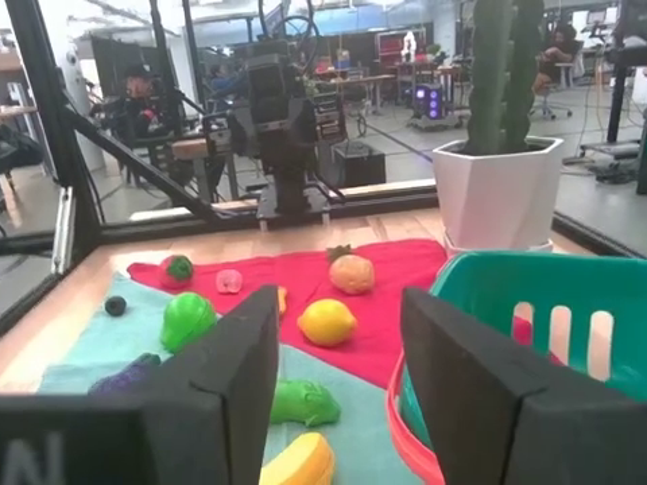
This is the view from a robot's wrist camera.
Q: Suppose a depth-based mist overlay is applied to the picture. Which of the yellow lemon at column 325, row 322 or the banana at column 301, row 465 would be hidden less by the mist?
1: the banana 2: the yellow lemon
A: 1
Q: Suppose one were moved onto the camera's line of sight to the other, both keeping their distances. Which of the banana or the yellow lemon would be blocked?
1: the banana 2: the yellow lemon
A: 2
